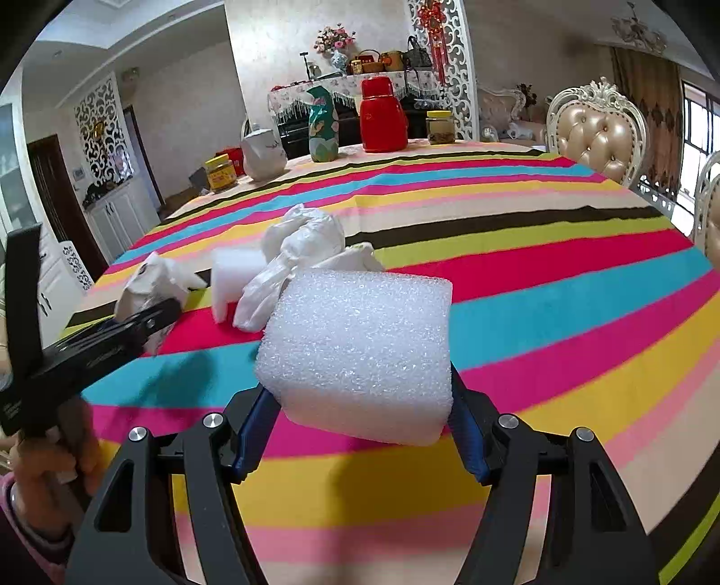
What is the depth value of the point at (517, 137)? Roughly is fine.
Approx. 2.2 m
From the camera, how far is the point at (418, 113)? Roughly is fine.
Approx. 2.1 m
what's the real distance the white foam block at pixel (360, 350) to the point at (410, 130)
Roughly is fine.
Approx. 2.6 m
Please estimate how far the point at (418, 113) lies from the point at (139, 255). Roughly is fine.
Approx. 2.5 m
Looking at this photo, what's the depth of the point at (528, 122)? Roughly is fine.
Approx. 2.3 m
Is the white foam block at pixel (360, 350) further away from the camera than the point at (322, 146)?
No
